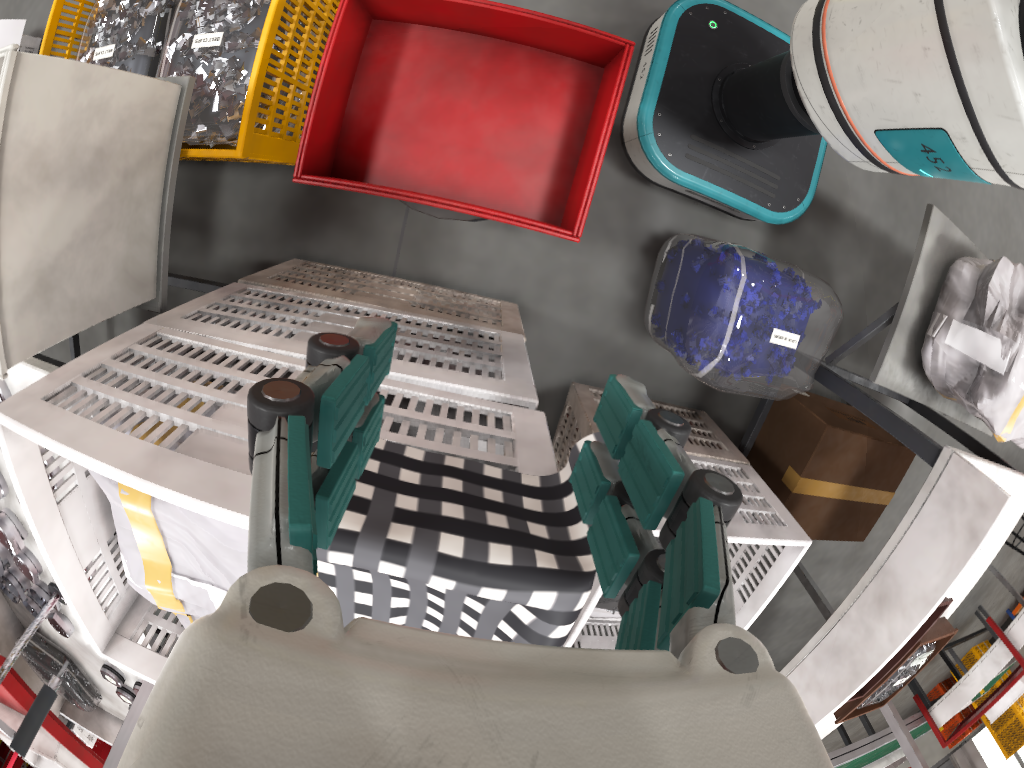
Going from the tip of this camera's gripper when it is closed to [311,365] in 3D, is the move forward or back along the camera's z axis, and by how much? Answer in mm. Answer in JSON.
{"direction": "back", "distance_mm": 33}

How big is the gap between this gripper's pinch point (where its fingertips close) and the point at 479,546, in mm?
188

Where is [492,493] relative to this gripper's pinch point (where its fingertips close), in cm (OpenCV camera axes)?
(-0.9, 7.7, 22.8)

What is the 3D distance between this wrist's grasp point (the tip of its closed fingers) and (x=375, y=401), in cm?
4.1

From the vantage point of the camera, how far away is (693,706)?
42 millimetres

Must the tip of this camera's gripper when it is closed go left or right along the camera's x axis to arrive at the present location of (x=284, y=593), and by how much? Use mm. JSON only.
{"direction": "left", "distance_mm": 20}

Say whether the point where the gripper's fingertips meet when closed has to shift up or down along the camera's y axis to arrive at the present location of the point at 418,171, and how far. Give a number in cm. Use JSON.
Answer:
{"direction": "up", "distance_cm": 30.2}

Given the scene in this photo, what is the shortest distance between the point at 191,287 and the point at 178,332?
1.708 feet

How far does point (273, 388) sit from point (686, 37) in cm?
101.0

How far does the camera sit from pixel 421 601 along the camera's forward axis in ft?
1.289

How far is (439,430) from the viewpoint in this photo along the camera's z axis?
471 mm

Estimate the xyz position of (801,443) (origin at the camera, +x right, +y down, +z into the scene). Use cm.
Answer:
(76.5, 15.7, 102.7)

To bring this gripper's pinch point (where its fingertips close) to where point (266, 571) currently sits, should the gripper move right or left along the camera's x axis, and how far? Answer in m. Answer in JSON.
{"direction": "left", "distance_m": 0.023}

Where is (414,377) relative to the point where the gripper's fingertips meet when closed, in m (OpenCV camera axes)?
(-0.112, -0.023, 0.400)

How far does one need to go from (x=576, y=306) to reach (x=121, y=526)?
102.6cm

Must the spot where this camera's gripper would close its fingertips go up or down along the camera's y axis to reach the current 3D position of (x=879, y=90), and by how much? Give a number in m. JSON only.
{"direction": "up", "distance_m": 0.336}

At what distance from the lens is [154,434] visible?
0.317 meters

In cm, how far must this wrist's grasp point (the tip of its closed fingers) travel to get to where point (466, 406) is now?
39.2

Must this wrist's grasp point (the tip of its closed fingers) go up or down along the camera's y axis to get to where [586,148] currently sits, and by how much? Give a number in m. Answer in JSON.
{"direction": "up", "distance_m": 0.318}

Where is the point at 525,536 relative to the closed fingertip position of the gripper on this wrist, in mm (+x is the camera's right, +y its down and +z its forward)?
(17, 101, 185)
